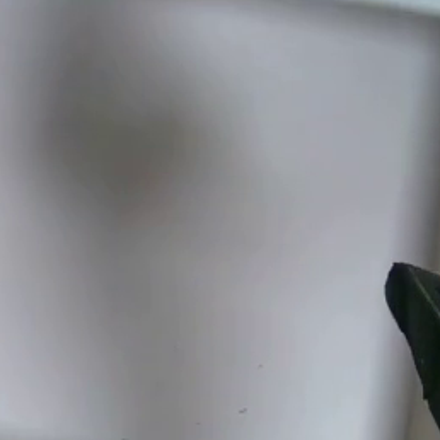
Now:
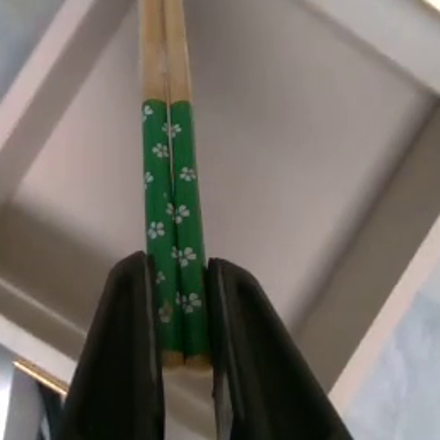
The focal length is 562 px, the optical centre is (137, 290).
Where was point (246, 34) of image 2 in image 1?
[142, 74]
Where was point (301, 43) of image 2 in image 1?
[223, 53]
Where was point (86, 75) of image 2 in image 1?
out of view
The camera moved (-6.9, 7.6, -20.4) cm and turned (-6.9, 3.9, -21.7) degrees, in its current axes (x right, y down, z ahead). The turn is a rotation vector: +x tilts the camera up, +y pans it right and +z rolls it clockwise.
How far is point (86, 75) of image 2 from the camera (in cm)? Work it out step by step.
Match in image 1: out of view, so can't triangulate
Depth ~ 53.3 cm
